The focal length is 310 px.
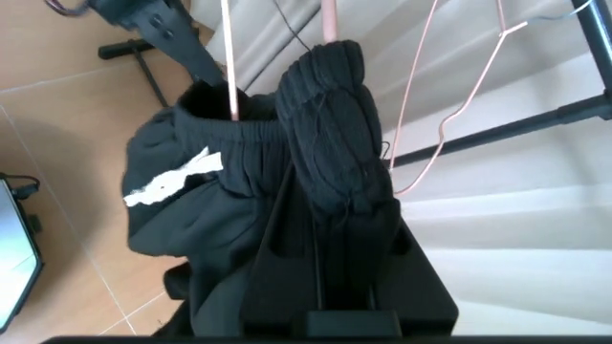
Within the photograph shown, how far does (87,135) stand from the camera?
3.484 feet

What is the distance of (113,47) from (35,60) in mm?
241

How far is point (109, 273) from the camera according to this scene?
1027mm

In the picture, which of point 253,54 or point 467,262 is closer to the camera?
point 467,262

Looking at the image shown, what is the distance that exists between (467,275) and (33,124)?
4.696ft

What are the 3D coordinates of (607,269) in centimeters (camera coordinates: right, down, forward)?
(60.5, 19.3, 60.3)

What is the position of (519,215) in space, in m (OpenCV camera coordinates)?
(0.498, 0.098, 0.700)

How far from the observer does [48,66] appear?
1029 millimetres

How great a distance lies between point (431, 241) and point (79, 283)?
3.698ft

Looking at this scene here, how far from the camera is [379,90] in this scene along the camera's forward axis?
2.958ft

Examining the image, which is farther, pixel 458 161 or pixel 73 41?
pixel 73 41

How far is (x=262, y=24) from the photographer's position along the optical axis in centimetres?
111.0

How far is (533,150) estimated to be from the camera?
2.044 ft

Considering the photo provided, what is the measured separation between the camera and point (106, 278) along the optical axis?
102.0 centimetres

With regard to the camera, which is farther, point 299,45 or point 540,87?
point 299,45

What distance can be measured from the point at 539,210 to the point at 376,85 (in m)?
0.510

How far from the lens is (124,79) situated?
1158 mm

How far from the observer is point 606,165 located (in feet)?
1.767

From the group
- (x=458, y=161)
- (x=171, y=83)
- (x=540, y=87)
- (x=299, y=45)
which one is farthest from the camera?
(x=171, y=83)

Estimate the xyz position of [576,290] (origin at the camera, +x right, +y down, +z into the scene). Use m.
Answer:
(0.603, 0.259, 0.669)

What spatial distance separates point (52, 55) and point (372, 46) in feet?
3.533

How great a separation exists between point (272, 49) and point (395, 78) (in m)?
0.458

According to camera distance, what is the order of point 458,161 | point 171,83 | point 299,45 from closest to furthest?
point 458,161
point 299,45
point 171,83
